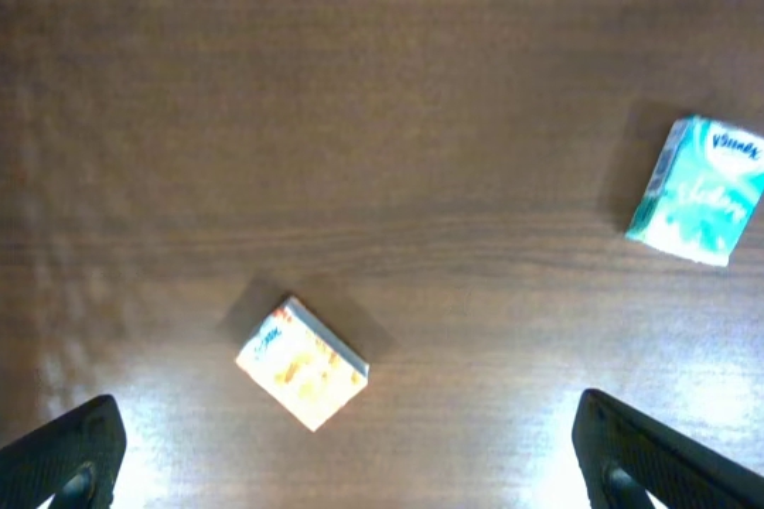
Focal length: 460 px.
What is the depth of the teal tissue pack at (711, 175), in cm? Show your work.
Physical size ≈ 7.6 cm
Edges: (678, 255), (733, 126)
Apparent size = √((733 - 678)² + (255 - 126)²) = 140 px
Distance from the camera = focal length · physical size / apparent size = 460 · 7.6 / 140 = 25.0 cm
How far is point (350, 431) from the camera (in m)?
0.332
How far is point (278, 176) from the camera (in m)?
0.300
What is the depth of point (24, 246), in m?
0.318
